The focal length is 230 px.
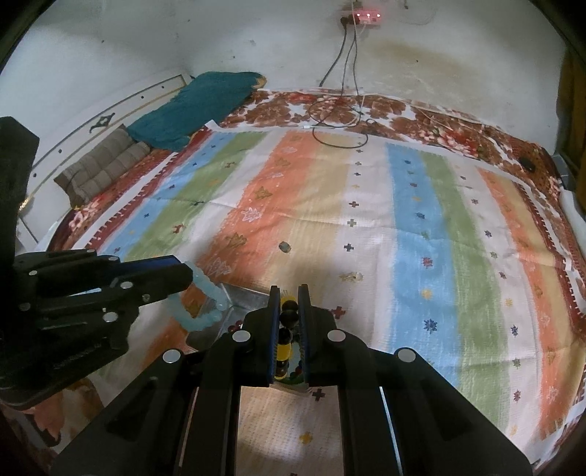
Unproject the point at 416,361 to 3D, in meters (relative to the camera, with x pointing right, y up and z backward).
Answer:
(0.043, -0.042, -0.061)

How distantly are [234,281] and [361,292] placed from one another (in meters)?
0.187

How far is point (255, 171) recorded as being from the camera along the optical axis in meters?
0.529

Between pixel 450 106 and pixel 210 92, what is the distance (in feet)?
3.510

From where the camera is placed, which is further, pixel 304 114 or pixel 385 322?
pixel 304 114

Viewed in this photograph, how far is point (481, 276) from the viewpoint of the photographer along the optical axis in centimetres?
29.5

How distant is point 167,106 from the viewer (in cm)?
71.7

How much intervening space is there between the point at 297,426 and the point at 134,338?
0.259 m

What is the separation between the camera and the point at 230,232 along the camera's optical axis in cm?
39.7

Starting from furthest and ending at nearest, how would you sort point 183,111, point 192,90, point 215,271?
point 192,90
point 183,111
point 215,271

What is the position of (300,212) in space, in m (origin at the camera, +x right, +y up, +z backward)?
(0.015, 0.052, -0.427)

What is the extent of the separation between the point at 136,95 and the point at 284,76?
0.732 m

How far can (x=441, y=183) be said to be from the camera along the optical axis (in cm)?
47.5

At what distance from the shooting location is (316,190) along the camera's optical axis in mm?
470

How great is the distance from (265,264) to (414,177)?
0.427 m

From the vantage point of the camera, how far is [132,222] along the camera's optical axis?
1.453 feet

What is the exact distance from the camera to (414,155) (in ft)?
1.868

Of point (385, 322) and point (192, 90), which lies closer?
point (385, 322)

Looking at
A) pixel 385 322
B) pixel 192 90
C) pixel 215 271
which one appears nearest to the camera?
pixel 385 322

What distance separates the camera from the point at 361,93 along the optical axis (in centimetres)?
80.9

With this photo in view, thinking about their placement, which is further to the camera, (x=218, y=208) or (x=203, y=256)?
(x=218, y=208)

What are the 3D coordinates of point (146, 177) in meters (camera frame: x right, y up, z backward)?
(-0.459, 0.196, -0.584)

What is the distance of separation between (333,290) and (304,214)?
0.549 feet
